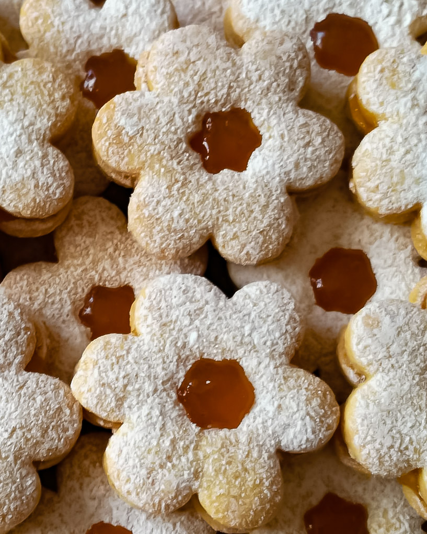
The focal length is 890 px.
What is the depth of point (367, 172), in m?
0.18
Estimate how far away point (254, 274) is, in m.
0.18
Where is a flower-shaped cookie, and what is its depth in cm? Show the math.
Pixel: (175, 126)
Edge pixels: (152, 252), (280, 34)
Size in the image = sqrt((280 - 152)^2 + (252 - 34)^2) = 253 px
True size: about 5.0 cm
Depth = focal length * true size / size in the image = 890 * 5.0 / 253 = 17.6 cm
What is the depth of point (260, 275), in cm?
18.5
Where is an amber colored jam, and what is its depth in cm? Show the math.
Pixel: (216, 393)
Edge pixels: (182, 383), (252, 405)
Size in the image = sqrt((252 - 182)^2 + (405 - 383)^2) = 73 px
True size: about 1.4 cm
Depth = focal length * true size / size in the image = 890 * 1.4 / 73 = 17.1 cm
